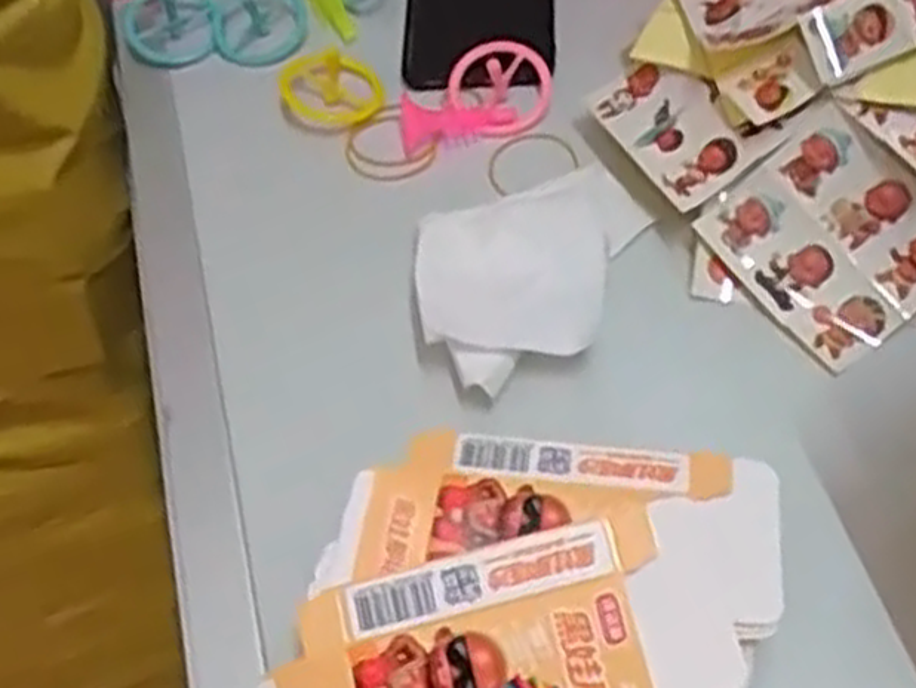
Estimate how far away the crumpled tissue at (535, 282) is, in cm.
47.0
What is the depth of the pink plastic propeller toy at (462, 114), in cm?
53.4
